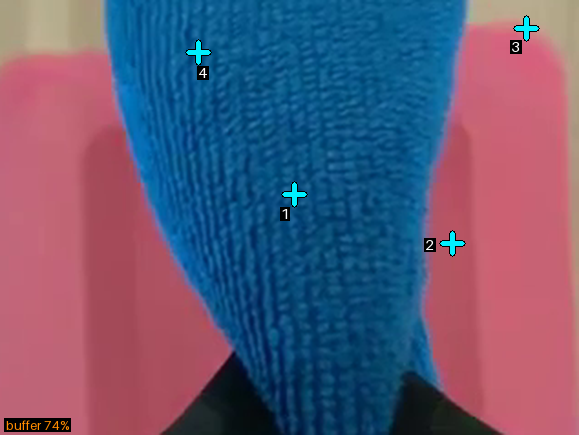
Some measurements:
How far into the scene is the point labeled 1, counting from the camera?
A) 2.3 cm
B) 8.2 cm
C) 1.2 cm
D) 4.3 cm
B)
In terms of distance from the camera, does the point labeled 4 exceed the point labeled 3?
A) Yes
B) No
B)
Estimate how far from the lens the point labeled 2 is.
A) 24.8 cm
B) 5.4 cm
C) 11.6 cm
A)
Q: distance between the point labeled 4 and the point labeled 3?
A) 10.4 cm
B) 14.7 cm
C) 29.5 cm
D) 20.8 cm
D)
